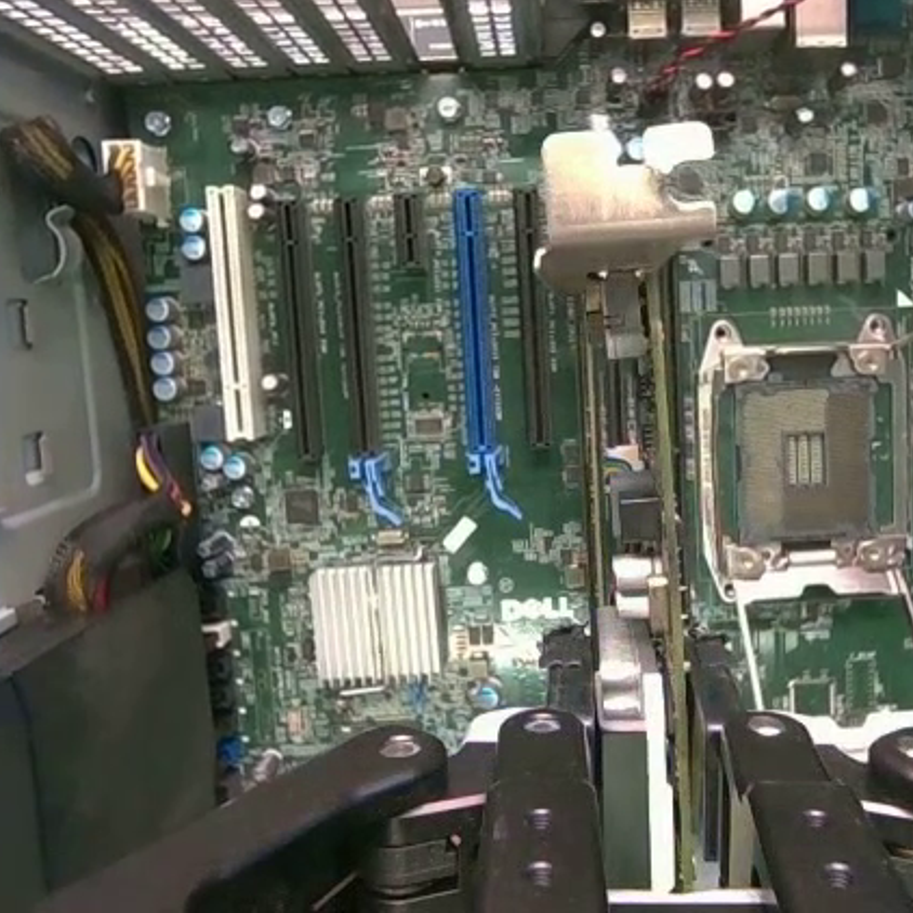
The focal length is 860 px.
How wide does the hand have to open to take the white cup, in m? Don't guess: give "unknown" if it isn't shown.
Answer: unknown
Point to the CPU socket. Don't guess: give "unknown" if it isn't shown.
Answer: (803,446)
